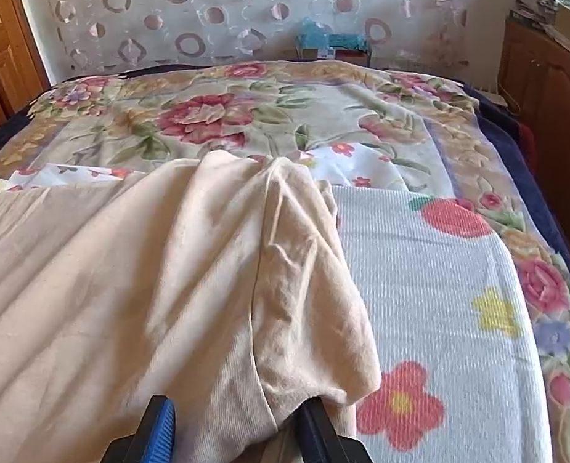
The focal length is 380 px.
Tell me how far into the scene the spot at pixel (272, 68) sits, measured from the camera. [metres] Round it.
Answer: The depth is 1.18 m.
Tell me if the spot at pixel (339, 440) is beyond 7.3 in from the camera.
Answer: No
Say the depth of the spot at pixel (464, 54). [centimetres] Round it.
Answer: Somewhere near 159 cm.
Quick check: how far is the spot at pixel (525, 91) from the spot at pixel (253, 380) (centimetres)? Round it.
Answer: That's roughly 181 cm.
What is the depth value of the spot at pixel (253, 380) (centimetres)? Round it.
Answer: About 11 cm.
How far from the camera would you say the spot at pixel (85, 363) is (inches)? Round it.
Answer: It's about 6 in away.
